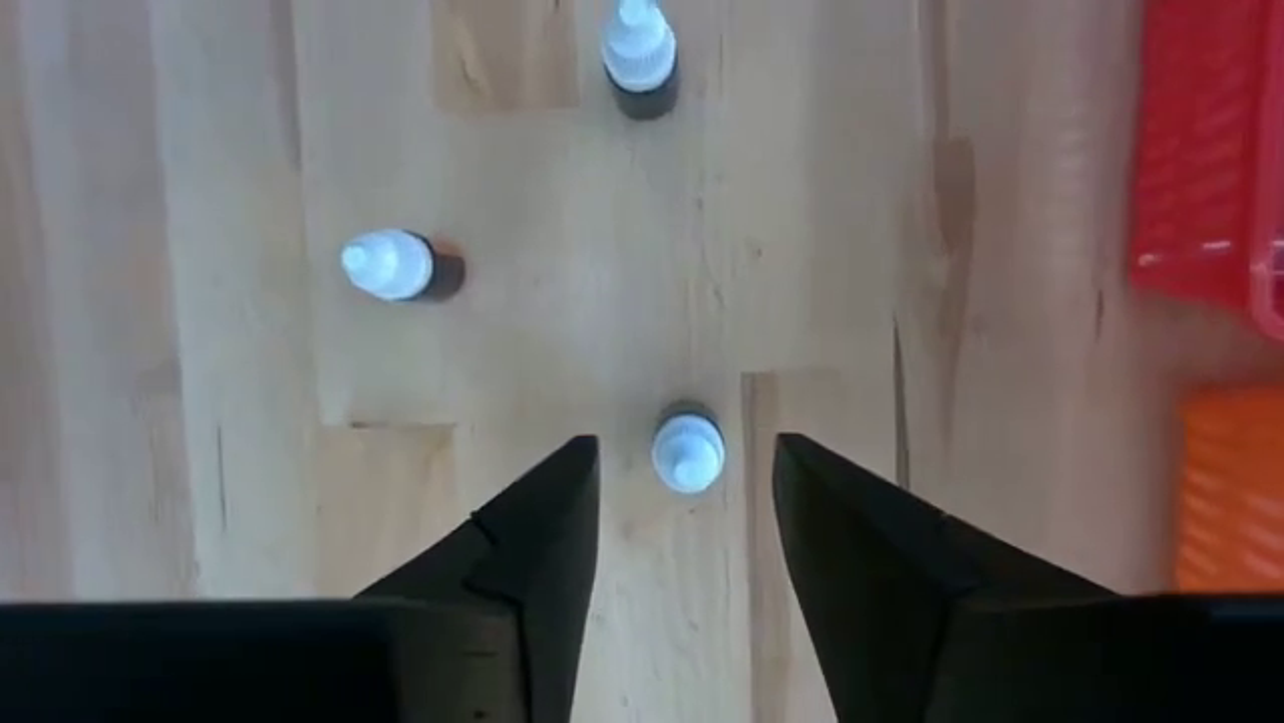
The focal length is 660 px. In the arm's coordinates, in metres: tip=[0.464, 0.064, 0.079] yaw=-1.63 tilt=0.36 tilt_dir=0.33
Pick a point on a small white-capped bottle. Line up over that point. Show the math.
Small white-capped bottle: at (689, 450)
Where the gripper would land: (713, 434)
Offset right in the picture ~ -0.006 m
Offset up in the picture ~ -0.003 m
Picture right, in the arm's axes = (cos(yaw), sin(yaw)) = (cos(-1.63), sin(-1.63)) = (-0.059, -0.998)
Picture up, in the arm's axes = (-sin(yaw), cos(yaw)) = (0.998, -0.059)
Move = offset right * picture right + offset up * picture up = -0.006 * (-0.059, -0.998) + (-0.003) * (0.998, -0.059) = (-0.003, 0.006) m
Goal = tip + move = (0.464, 0.064) + (-0.003, 0.006) = (0.461, 0.070) m
Length of the move = sqrt((-0.003)**2 + 0.006**2) = 0.007 m
Already lined up (within 0.02 m)? 0.007 < 0.02, so yes
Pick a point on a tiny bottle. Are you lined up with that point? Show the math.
Tiny bottle: at (638, 43)
Where the gripper would land: (713, 434)
Offset right in the picture ~ -0.017 m
Offset up in the picture ~ 0.090 m
Picture right, in the arm's axes = (cos(yaw), sin(yaw)) = (cos(-1.63), sin(-1.63)) = (-0.059, -0.998)
Picture up, in the arm's axes = (-sin(yaw), cos(yaw)) = (0.998, -0.059)
Move = offset right * picture right + offset up * picture up = -0.017 * (-0.059, -0.998) + 0.090 * (0.998, -0.059) = (0.091, 0.012) m
Goal = tip + move = (0.464, 0.064) + (0.091, 0.012) = (0.555, 0.076) m
Length of the move = sqrt(0.091**2 + 0.012**2) = 0.092 m
Lined up (within 0.02 m)? 0.092 >= 0.02, so no
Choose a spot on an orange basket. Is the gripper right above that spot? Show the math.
Orange basket: at (1232, 454)
Where the gripper would land: (713, 434)
Offset right in the picture ~ 0.125 m
Offset up in the picture ~ -0.006 m
Picture right, in the arm's axes = (cos(yaw), sin(yaw)) = (cos(-1.63), sin(-1.63)) = (-0.059, -0.998)
Picture up, in the arm's axes = (-sin(yaw), cos(yaw)) = (0.998, -0.059)
Move = offset right * picture right + offset up * picture up = 0.125 * (-0.059, -0.998) + (-0.006) * (0.998, -0.059) = (-0.013, -0.124) m
Goal = tip + move = (0.464, 0.064) + (-0.013, -0.124) = (0.451, -0.060) m
Length of the move = sqrt((-0.013)**2 + (-0.124)**2) = 0.125 m
Lined up (within 0.02 m)? 0.125 >= 0.02, so no
